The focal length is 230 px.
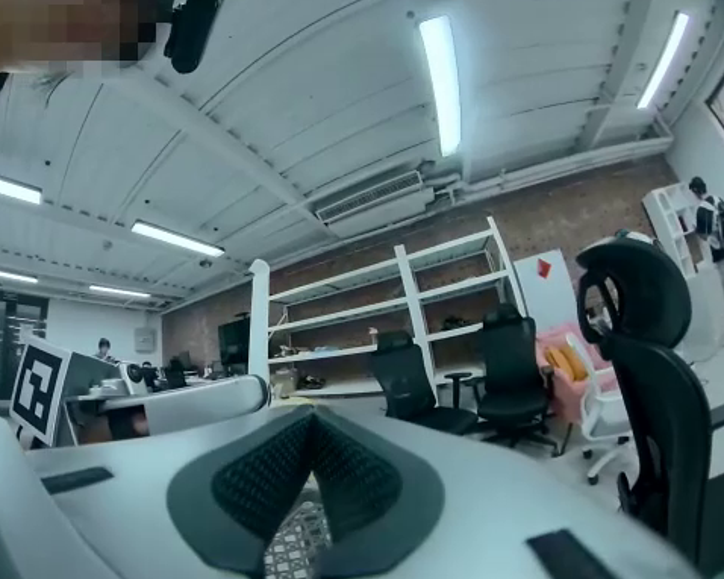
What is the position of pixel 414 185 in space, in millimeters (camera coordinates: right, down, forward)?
(540, -1023, 2199)

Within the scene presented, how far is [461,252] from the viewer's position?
2.284 meters

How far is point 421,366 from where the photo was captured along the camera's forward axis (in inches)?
67.32

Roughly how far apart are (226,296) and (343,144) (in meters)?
3.212

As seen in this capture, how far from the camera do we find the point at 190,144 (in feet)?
4.643

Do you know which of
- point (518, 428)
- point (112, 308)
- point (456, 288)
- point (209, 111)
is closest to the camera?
point (209, 111)

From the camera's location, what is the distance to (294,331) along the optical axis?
304.2 cm

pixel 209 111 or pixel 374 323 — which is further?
pixel 374 323

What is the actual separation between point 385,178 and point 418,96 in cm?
87.9

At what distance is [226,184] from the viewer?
1957 mm

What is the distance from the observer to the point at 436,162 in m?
2.161

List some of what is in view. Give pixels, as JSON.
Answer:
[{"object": "straw", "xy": [258, 314]}]

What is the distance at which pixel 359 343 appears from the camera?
2.652 meters

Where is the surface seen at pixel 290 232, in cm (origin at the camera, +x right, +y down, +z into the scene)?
(-95.7, -77.5, 295.4)

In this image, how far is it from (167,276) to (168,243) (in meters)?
1.304

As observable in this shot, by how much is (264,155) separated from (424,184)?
1.611 metres

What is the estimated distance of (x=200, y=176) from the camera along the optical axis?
5.773ft
